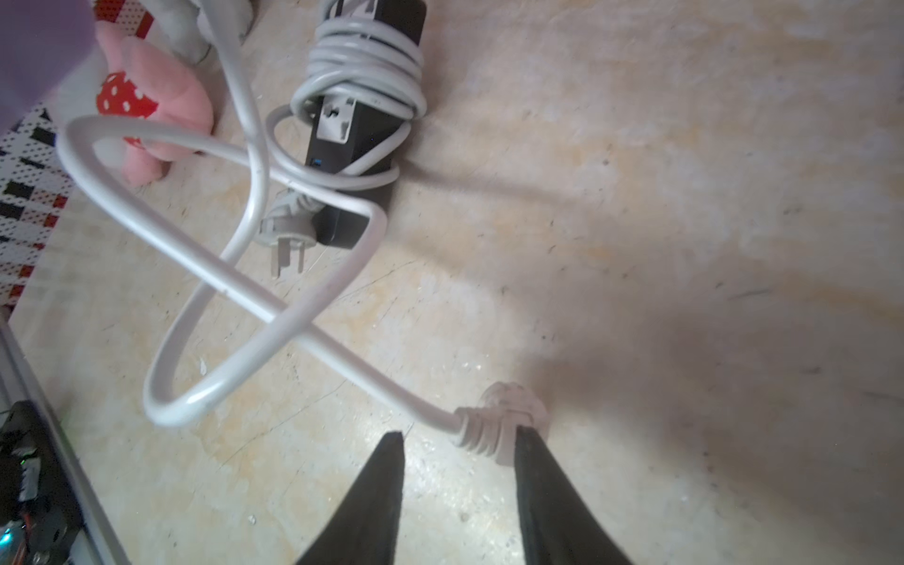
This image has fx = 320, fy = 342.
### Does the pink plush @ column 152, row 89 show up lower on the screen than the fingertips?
No.

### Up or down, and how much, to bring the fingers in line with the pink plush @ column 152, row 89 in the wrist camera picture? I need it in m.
About 0.103 m up.

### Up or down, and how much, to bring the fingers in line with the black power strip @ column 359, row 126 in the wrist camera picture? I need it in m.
About 0.079 m up.

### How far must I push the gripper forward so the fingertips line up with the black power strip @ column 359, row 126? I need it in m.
Roughly 0.143 m.

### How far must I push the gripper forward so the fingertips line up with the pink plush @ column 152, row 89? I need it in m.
Estimated 0.267 m.

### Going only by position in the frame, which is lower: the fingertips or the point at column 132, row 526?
The point at column 132, row 526 is lower in the frame.

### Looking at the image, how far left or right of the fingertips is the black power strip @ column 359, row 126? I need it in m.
Estimate: 0.059 m left.

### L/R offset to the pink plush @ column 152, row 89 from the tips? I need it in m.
Looks like 0.282 m left.

